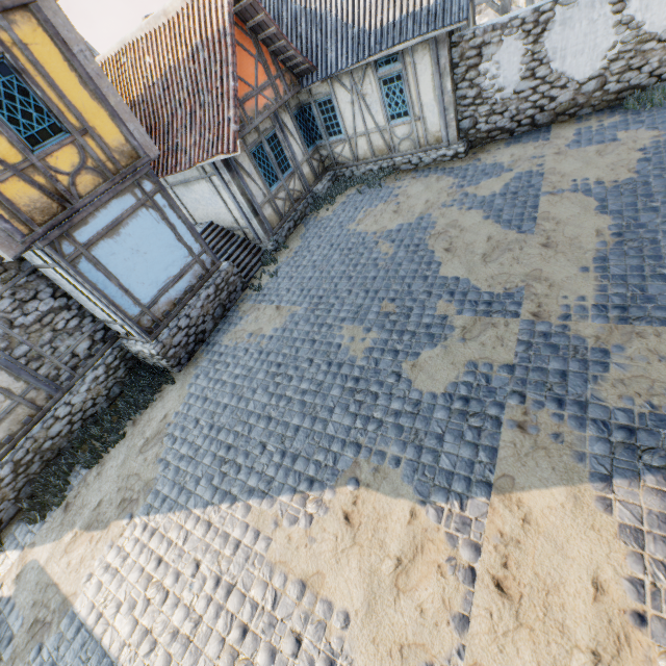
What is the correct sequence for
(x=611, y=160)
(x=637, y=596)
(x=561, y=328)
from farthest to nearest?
(x=611, y=160) → (x=561, y=328) → (x=637, y=596)

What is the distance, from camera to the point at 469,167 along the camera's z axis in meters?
10.3

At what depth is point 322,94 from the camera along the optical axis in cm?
1124

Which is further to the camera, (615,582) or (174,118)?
(174,118)

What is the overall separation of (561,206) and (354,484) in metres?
7.52

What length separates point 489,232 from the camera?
7875mm

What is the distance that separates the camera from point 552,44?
8836mm

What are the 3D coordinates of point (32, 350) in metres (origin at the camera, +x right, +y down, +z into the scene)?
(-6.85, 0.39, 7.60)

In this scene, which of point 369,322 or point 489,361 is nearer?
point 489,361

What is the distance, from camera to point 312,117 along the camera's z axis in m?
12.0

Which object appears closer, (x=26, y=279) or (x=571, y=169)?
(x=26, y=279)

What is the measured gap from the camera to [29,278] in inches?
293

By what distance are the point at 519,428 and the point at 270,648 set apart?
437 cm

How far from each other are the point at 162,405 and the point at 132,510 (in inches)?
94.8

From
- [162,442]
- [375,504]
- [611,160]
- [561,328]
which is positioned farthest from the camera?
[611,160]

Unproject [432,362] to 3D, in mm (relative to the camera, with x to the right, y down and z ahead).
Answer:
(1810, 540, 6066)

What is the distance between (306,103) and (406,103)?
356 centimetres

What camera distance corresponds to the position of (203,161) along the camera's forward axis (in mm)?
8992

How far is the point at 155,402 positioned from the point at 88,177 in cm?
520

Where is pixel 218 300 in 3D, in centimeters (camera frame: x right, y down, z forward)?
(-328, -94, 951)

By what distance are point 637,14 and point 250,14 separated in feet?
31.6

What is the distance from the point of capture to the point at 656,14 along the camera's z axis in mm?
8109

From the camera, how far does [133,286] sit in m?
7.83
